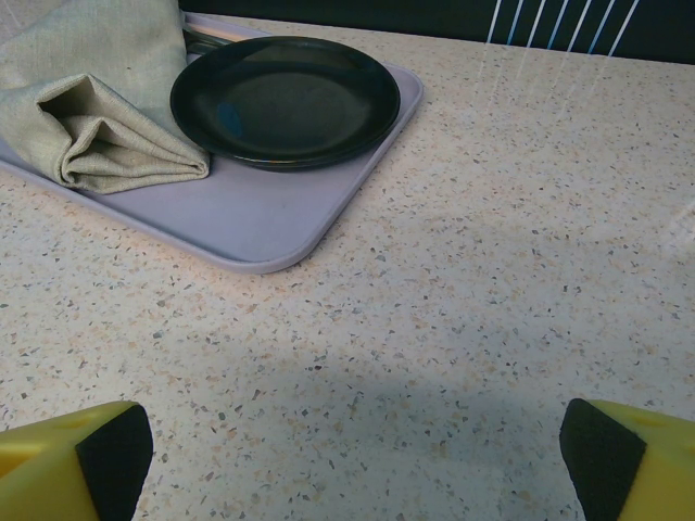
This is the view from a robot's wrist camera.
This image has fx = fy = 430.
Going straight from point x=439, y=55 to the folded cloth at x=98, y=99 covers 10.9 inches.
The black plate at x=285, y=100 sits 11.4 inches from the camera.
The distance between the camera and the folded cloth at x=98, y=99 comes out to 8.6 inches.
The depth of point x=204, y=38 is 14.0 inches.
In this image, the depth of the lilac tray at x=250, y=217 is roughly 9.2 inches.
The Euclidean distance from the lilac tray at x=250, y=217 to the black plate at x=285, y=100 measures 4.1 inches.
